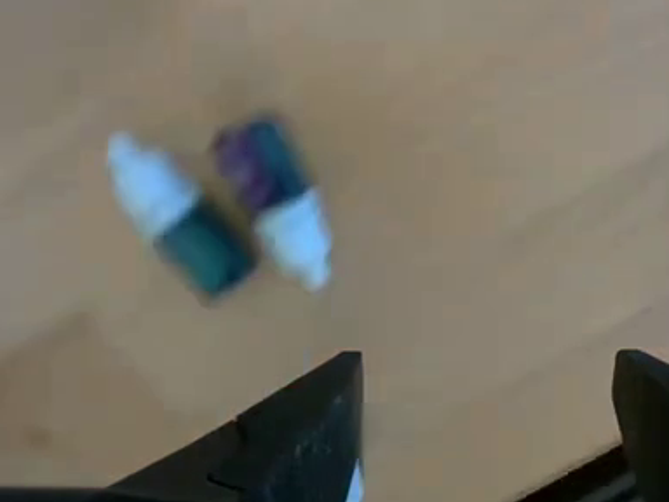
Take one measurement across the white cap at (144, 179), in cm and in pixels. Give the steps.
True size ≈ 2.0 cm
Edge pixels: (121, 201), (168, 157)
Size in the image = √((168 - 121)² + (201 - 157)²) = 64 px
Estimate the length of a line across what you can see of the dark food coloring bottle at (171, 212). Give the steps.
True size ≈ 5.5 cm
Edge pixels: (109, 146), (238, 283)
Size in the image = √((238 - 109)² + (283 - 146)²) = 188 px
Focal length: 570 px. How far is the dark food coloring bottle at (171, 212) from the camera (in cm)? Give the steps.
Distance = focal length × true size / size in the image = 570 × 5.5 / 188 = 16.7 cm
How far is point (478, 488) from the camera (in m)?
0.23
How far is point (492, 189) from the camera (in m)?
0.19
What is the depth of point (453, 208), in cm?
19.0
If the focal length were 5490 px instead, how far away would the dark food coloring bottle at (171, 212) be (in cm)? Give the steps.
Distance = focal length × true size / size in the image = 5490 × 5.5 / 188 = 160.6 cm
